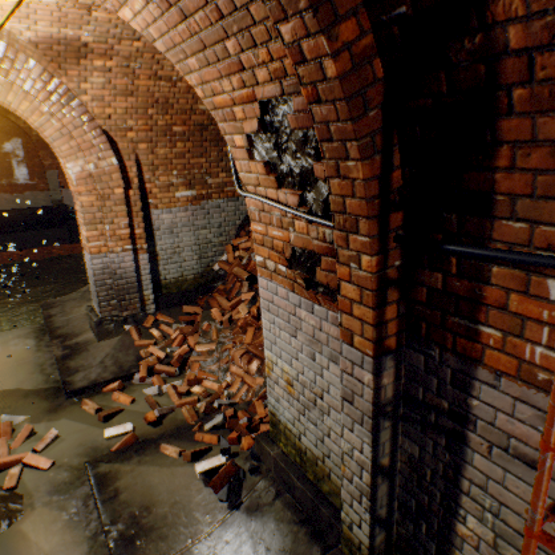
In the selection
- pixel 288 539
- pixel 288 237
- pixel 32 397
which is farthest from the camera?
pixel 32 397

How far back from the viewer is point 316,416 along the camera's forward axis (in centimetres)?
316

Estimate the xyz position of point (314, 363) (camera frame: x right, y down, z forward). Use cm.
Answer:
(27, 62, 304)

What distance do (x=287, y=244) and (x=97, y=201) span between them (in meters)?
4.98

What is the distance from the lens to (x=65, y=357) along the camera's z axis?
694cm

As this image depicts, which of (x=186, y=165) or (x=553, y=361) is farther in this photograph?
(x=186, y=165)

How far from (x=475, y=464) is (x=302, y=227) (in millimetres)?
1643

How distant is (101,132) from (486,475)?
6.58 metres

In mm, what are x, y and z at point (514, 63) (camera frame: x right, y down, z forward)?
(735, -662, 1296)

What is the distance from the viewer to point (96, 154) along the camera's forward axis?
6.54 meters

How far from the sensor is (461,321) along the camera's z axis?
1.86 metres

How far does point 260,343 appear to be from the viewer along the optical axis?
6.15 m

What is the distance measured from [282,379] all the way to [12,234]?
17508mm

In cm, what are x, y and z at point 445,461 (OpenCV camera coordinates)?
(86, 94, 213)

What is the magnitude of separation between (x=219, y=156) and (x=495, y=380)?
682 cm

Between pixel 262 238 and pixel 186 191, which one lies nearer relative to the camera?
pixel 262 238

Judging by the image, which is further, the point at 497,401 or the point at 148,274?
the point at 148,274

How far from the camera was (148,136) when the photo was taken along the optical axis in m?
6.94

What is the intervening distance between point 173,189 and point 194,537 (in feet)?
18.2

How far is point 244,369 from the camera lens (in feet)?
19.1

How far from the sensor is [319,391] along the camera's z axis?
3.06 metres

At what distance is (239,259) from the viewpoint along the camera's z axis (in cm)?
729

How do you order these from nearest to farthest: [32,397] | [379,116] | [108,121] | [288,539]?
[379,116]
[288,539]
[32,397]
[108,121]
